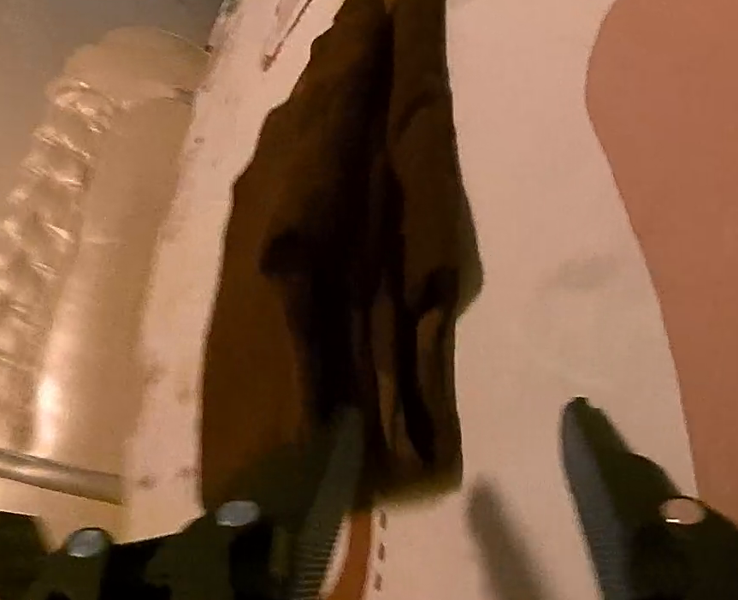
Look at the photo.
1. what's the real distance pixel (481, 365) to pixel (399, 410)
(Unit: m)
0.031
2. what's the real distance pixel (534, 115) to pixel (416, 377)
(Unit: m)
0.091
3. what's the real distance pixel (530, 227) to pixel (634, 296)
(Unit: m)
0.043
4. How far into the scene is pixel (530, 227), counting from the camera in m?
0.142
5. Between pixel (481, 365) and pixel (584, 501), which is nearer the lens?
pixel (584, 501)
